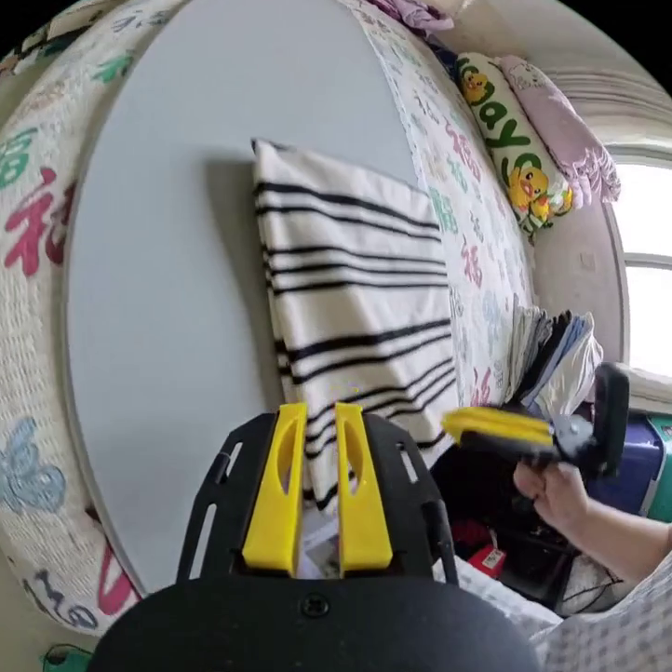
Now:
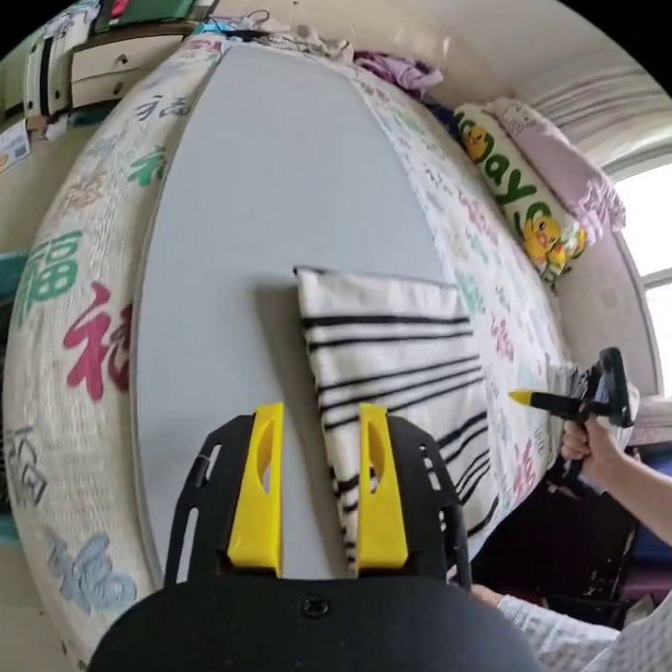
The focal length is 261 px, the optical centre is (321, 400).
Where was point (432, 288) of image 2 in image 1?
[402, 188]
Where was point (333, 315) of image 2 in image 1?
[290, 184]
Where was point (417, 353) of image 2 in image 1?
[379, 241]
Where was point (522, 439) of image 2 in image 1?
[482, 365]
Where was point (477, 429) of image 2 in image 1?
[437, 334]
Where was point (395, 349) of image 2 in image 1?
[355, 230]
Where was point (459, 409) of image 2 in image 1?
[419, 306]
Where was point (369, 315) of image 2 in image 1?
[329, 194]
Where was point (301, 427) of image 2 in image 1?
[249, 296]
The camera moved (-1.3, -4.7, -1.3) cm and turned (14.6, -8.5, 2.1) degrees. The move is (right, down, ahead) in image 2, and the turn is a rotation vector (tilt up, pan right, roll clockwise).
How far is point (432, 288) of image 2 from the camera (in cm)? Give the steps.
Same point in image 1: (402, 188)
Lens distortion: too large to triangulate
Estimated depth ~ 27.6 cm
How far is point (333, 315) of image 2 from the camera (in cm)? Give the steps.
Same point in image 1: (290, 184)
Lens distortion: too large to triangulate
Estimated depth ~ 20.9 cm
